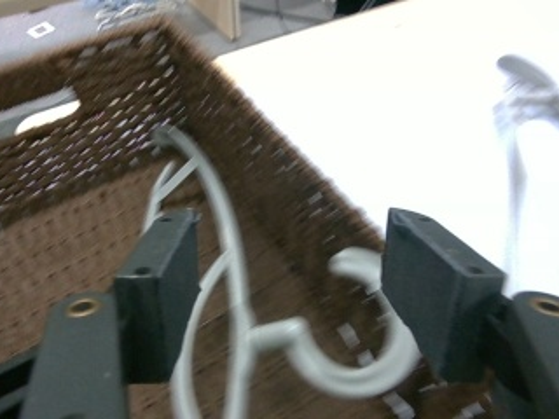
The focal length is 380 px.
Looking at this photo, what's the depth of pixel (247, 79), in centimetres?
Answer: Roughly 45.5 cm.
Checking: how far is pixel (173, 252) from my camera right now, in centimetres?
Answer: Estimated at 8.0 cm.
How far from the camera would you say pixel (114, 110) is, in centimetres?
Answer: 31.3 cm.
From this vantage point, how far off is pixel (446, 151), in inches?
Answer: It's 15.2 in away.
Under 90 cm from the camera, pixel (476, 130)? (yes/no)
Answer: Yes
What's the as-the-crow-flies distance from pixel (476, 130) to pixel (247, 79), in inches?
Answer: approx 10.3 in
